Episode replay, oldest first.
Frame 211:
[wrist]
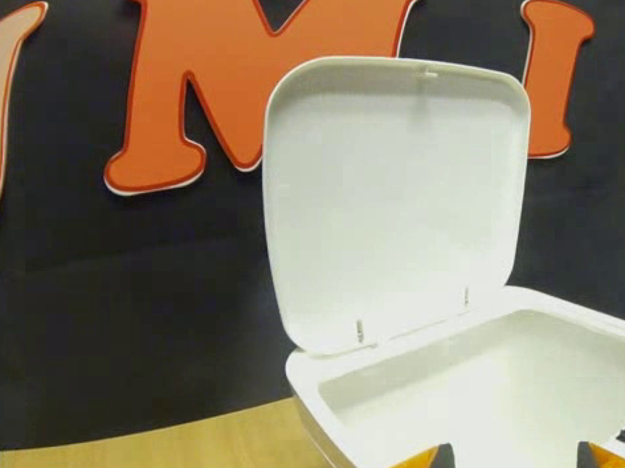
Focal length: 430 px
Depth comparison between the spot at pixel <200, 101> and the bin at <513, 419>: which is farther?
spot at pixel <200, 101>
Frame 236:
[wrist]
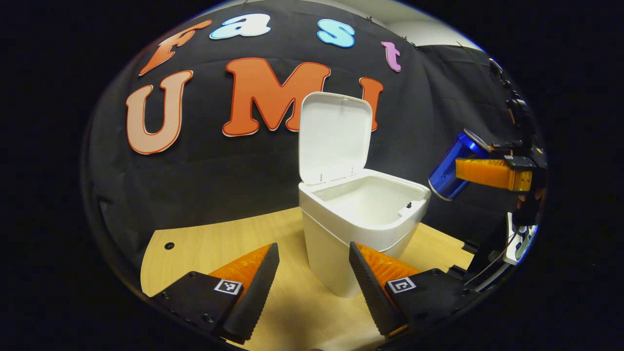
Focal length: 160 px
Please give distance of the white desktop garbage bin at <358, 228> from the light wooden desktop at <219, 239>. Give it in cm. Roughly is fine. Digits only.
53
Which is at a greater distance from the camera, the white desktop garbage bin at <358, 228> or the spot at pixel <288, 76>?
spot at pixel <288, 76>
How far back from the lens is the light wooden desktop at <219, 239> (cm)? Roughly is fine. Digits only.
46
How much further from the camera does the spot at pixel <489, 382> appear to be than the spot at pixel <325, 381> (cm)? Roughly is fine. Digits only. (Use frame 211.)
7
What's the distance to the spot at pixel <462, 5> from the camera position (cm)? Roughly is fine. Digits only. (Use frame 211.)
48
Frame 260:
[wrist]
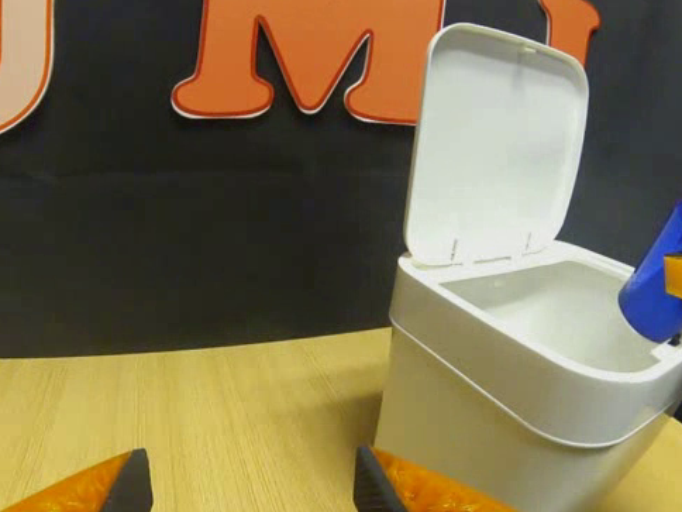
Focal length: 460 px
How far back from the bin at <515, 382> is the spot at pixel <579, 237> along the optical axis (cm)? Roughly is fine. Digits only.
55
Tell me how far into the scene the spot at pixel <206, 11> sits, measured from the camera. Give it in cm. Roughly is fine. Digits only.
41
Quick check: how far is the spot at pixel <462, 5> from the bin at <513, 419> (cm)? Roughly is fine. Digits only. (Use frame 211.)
57
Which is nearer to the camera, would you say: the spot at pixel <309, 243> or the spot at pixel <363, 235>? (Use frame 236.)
spot at pixel <363, 235>
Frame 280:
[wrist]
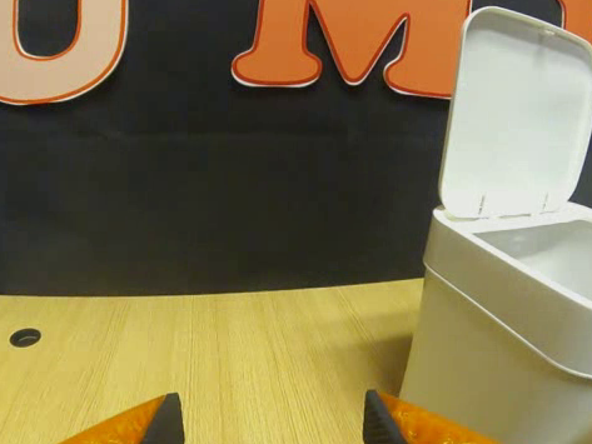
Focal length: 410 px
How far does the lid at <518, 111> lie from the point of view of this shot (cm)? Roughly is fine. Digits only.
30
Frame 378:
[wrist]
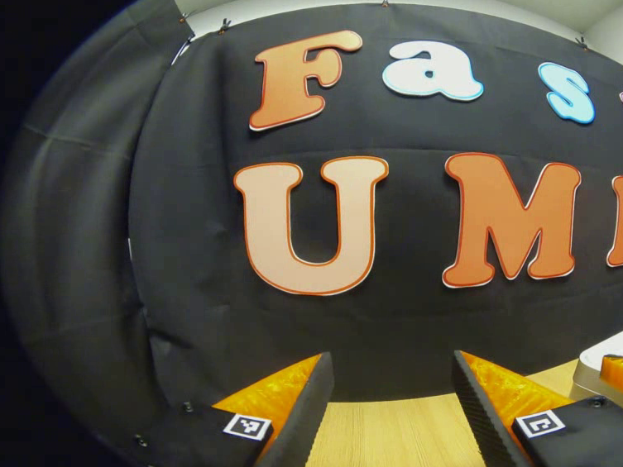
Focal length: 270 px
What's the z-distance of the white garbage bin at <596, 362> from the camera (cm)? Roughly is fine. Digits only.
15
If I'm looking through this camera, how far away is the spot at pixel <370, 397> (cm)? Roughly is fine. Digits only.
52
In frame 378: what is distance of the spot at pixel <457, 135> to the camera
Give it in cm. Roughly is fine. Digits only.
45
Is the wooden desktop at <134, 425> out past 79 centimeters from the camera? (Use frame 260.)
No
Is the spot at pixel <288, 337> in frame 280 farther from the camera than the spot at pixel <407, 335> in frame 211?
Yes
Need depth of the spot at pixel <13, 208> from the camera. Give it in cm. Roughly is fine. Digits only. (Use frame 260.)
43
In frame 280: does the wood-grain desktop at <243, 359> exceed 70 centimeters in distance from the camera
No
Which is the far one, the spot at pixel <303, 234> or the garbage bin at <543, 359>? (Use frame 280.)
spot at pixel <303, 234>
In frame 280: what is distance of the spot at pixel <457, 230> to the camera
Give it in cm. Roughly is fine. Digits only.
27
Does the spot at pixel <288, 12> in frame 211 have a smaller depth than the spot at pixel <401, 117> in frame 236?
Yes
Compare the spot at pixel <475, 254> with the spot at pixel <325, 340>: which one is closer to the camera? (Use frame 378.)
spot at pixel <475, 254>
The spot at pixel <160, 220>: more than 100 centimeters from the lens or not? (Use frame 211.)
No
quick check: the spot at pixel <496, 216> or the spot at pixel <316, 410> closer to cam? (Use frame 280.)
spot at pixel <496, 216>
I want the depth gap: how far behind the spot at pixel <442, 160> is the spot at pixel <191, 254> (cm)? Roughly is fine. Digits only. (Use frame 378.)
9
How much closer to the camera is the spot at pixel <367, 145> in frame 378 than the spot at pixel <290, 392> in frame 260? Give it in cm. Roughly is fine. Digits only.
8
